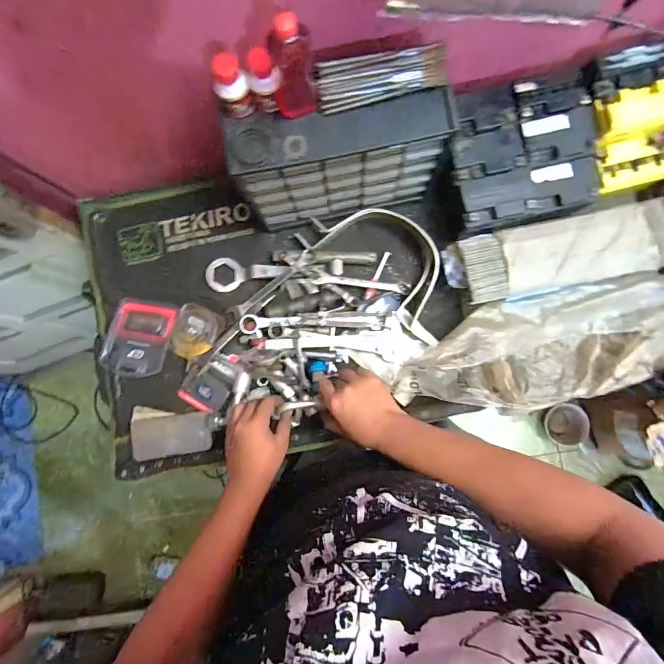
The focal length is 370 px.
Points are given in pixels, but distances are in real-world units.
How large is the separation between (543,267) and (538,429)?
980 mm

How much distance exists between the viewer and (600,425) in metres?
1.29

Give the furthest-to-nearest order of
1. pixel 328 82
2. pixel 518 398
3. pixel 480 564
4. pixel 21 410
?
1. pixel 21 410
2. pixel 518 398
3. pixel 328 82
4. pixel 480 564

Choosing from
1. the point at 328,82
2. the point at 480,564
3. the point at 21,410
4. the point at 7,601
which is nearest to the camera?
the point at 480,564

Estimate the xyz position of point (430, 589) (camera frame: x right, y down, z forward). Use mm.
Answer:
(71, 187, 271)

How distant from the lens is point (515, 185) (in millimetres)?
573

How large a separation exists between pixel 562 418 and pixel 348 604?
1349 millimetres

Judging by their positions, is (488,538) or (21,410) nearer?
(488,538)

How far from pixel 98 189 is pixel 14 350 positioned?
83.8cm

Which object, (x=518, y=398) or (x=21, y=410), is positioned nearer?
(x=518, y=398)

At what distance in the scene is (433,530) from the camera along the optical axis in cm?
30.2

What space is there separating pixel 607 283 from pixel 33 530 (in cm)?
193.7

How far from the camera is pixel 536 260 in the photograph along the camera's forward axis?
0.59 metres

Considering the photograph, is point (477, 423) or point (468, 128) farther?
point (477, 423)

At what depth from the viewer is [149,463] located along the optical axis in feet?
2.07

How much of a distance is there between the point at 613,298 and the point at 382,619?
0.61 metres

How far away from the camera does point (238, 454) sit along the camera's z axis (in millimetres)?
507

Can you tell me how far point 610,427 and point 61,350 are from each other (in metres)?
1.92

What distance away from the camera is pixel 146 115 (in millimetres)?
633

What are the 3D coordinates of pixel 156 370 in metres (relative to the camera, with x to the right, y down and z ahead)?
(-0.305, 0.067, 0.645)

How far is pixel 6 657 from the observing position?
1154mm

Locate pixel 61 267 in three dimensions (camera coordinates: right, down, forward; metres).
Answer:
(-0.606, -0.144, 0.833)

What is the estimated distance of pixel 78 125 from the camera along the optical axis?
572 mm
